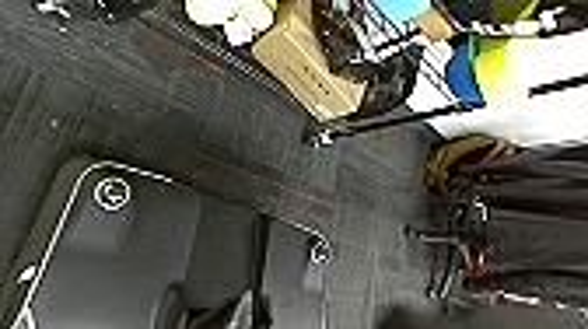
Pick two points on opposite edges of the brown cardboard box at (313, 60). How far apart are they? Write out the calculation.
Actual span: about 31.3 cm
Edges: (277, 24), (356, 103)
Span in the image = sqrt((356 - 277)^2 + (103 - 24)^2) = 112 px
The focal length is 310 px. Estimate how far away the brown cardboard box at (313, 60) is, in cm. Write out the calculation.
Distance from the camera = focal length * actual span / span in the image = 310 * 31.3 / 112 = 86.6 cm
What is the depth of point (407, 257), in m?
1.707
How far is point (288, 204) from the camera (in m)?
1.190
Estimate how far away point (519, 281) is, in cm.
128.1
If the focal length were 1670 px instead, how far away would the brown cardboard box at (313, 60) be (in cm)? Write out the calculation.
Distance from the camera = focal length * actual span / span in the image = 1670 * 31.3 / 112 = 466.7 cm
